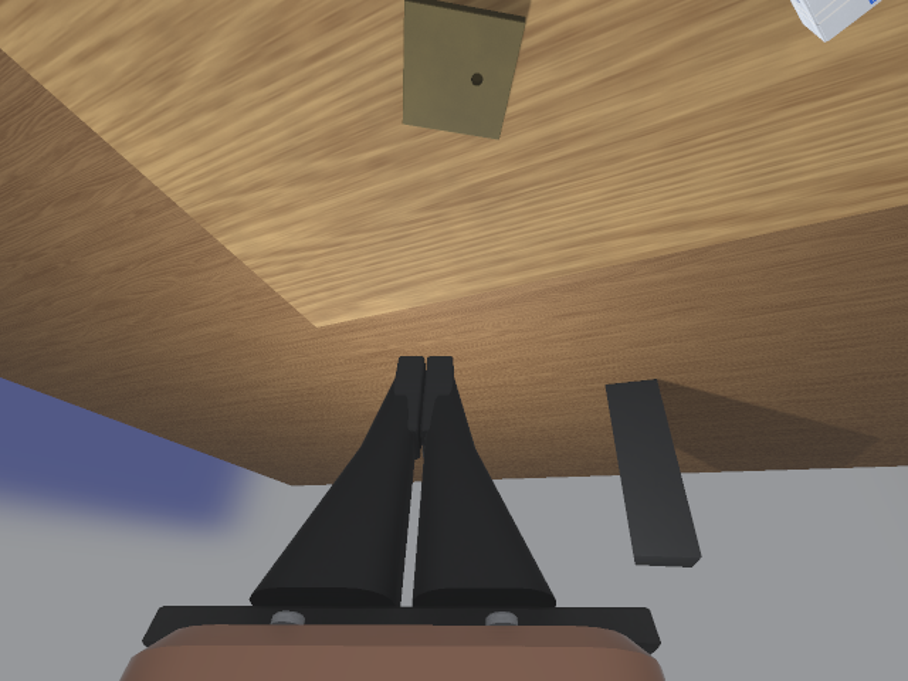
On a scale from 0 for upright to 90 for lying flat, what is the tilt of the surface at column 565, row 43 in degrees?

90°

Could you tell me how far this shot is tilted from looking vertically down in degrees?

56°

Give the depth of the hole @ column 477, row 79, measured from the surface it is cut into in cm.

0.7 centimetres

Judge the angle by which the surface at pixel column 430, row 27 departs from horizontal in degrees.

0°

